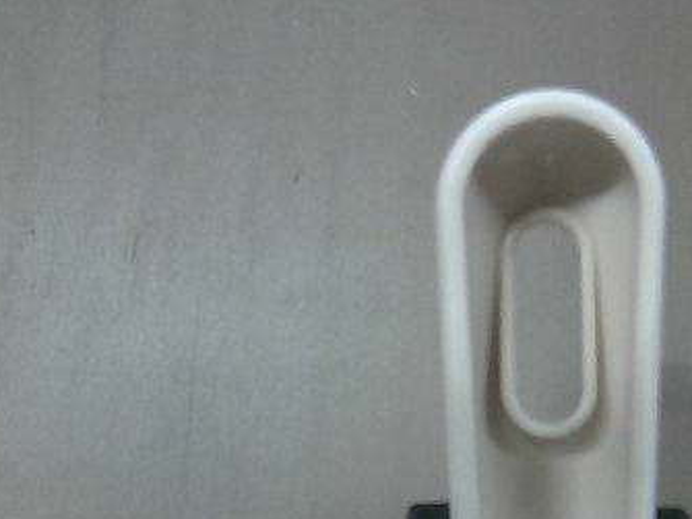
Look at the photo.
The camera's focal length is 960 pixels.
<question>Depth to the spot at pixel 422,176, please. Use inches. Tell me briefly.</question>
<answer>The depth of the spot at pixel 422,176 is 9.5 inches.</answer>
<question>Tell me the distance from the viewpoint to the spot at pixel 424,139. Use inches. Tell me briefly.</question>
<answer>The distance from the camera to the spot at pixel 424,139 is 9.6 inches.</answer>
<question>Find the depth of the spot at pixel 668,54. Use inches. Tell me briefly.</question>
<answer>From the lens, the spot at pixel 668,54 is about 9.3 inches away.</answer>
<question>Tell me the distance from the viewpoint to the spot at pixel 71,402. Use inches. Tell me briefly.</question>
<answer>The estimated depth of the spot at pixel 71,402 from the camera is 9.5 inches.</answer>
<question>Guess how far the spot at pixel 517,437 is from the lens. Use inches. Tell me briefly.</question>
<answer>The range from the camera to the spot at pixel 517,437 is 6.3 inches.</answer>
